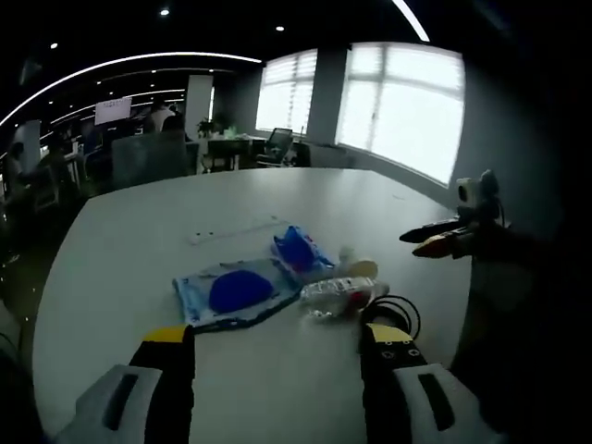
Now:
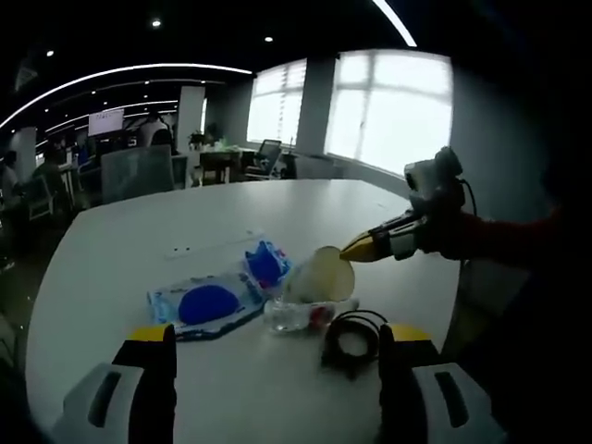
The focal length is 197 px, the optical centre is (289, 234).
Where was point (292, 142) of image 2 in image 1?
[303, 132]
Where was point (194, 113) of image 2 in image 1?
[202, 101]
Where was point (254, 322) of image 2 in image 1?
[291, 307]
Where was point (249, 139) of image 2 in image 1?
[258, 127]
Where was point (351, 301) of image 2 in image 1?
[382, 285]
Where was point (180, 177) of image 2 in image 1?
[192, 163]
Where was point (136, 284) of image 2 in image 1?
[157, 271]
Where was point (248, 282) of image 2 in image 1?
[281, 267]
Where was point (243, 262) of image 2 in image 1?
[272, 247]
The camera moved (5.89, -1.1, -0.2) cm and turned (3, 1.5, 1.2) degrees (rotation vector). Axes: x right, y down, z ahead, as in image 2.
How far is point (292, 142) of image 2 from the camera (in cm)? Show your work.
Same point in image 1: (303, 132)
Lens distortion: too large to triangulate
Depth ≈ 309.3 cm
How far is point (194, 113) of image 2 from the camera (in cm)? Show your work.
Same point in image 1: (202, 101)
Lens distortion: too large to triangulate
Depth ≈ 385.0 cm
